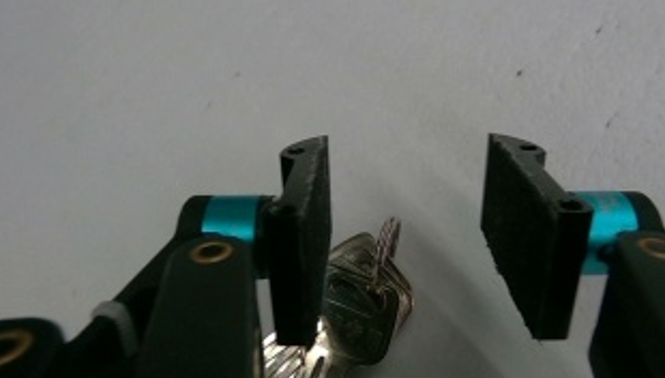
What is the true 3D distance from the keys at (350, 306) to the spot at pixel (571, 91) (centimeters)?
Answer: 8.5 centimeters.
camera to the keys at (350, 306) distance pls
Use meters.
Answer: 0.115 meters.
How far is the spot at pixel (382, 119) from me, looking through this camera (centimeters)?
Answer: 14.0 centimeters.
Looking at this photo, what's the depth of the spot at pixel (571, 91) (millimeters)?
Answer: 126 millimeters.
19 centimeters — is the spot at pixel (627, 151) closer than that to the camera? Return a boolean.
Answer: True
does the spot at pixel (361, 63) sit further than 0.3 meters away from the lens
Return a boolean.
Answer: False
